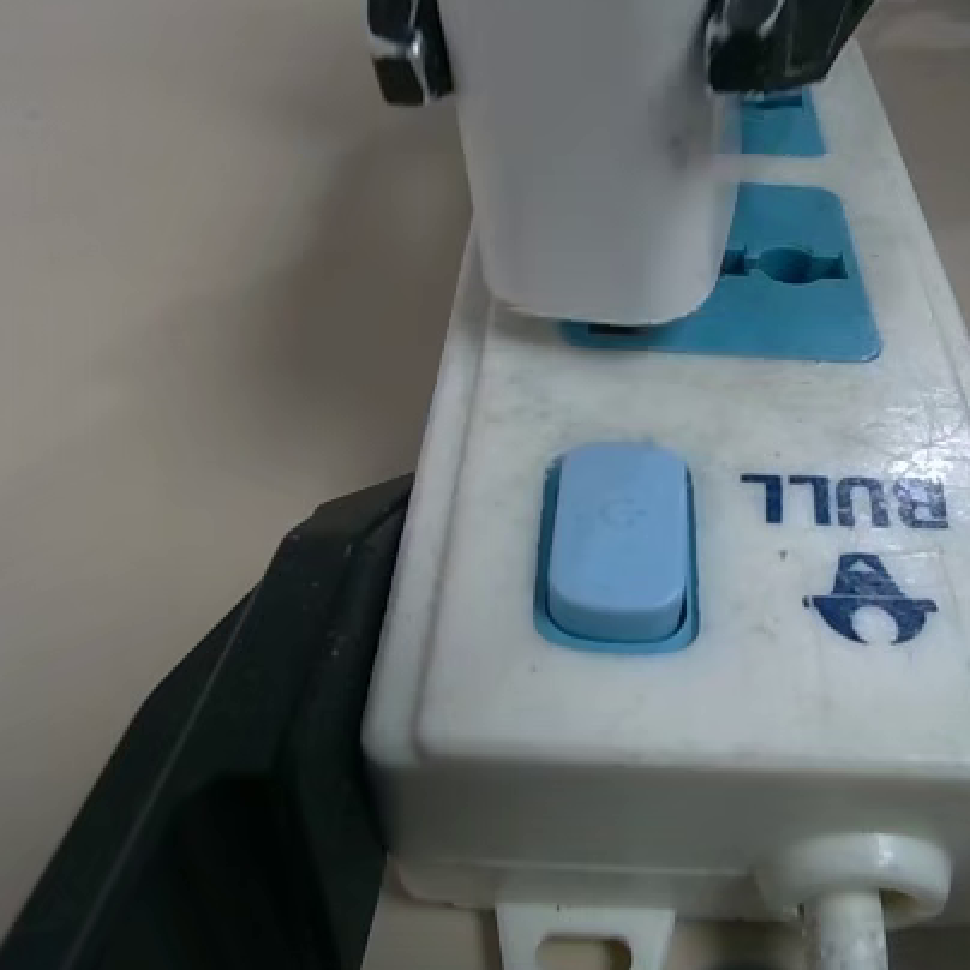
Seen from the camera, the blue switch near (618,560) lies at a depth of 7.7 cm.
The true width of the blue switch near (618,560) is 1.2 cm.
